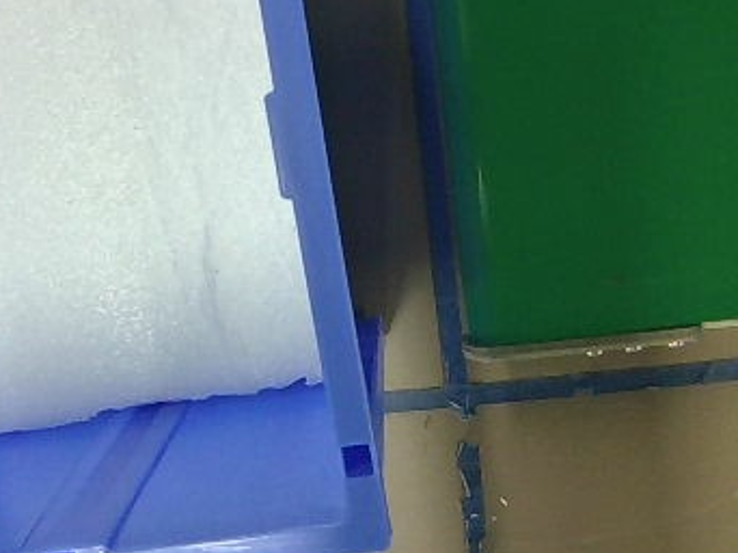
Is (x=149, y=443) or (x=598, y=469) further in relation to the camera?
(x=598, y=469)

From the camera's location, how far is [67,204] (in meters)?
0.387

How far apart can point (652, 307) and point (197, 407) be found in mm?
180

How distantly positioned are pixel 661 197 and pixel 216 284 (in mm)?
170

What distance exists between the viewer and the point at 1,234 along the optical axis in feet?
1.278

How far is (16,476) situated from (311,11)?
21.3 cm

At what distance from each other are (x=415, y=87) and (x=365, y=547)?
0.190 meters

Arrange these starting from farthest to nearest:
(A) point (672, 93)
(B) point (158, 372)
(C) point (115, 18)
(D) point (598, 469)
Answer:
(D) point (598, 469) → (B) point (158, 372) → (C) point (115, 18) → (A) point (672, 93)

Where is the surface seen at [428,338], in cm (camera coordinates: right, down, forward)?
(2.5, 2.6, 43.1)

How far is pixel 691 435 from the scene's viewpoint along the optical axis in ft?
1.442

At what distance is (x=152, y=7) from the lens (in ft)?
1.217

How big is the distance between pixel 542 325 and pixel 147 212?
0.157 meters

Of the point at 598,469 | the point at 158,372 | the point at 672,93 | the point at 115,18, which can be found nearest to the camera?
the point at 672,93

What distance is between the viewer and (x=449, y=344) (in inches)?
17.00

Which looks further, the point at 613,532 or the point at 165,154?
the point at 613,532

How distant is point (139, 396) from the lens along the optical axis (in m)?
0.404

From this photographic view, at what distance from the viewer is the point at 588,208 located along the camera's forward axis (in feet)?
1.127

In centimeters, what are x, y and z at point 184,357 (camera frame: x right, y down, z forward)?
(-7.4, 3.2, 40.1)

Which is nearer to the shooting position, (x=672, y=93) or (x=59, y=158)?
(x=672, y=93)

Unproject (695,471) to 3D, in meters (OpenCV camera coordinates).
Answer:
(0.142, 0.085, 0.444)

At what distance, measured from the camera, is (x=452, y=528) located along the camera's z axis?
45.1 centimetres

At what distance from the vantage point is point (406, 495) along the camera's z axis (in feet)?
1.471

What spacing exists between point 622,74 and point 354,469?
0.156 metres
